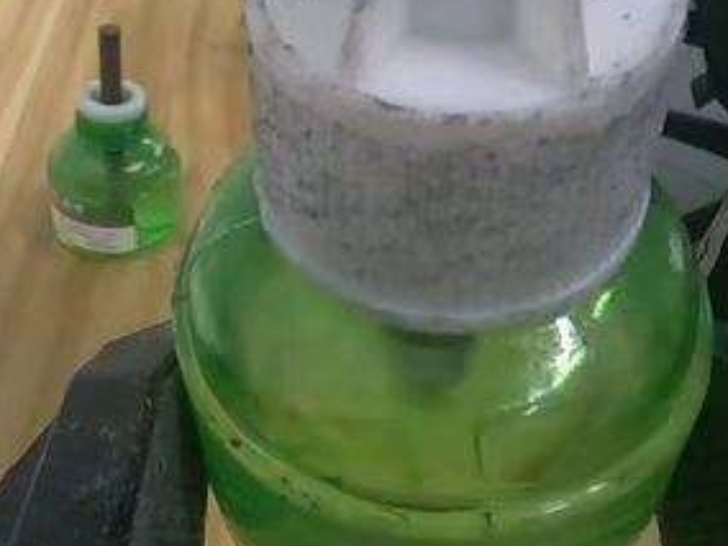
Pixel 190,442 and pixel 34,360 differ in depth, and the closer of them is pixel 190,442.
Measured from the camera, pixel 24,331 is 303 mm away.
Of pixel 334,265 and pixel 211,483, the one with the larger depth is pixel 211,483.
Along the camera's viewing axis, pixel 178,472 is 75 mm out.
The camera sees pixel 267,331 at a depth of 68 mm.
